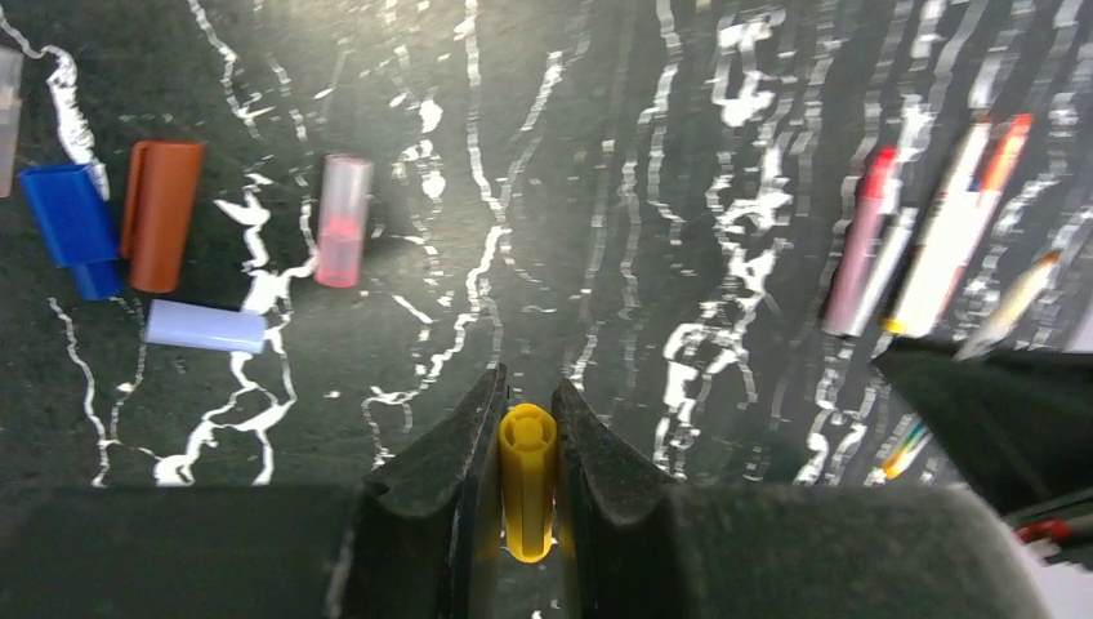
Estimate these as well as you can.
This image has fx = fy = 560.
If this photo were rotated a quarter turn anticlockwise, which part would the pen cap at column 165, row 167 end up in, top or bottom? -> bottom
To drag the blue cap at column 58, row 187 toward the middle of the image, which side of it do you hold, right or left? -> right
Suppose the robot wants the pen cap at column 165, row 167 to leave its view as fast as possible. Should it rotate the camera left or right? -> right
